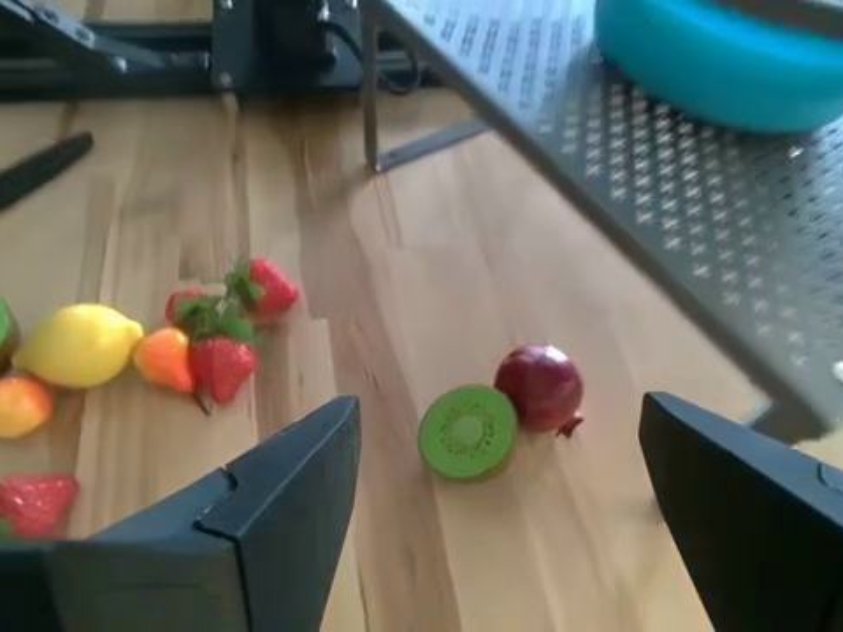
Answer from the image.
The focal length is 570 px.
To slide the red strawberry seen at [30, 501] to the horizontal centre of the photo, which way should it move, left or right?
right
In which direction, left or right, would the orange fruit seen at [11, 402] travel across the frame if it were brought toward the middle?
right
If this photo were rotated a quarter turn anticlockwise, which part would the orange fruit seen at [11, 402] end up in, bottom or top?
bottom
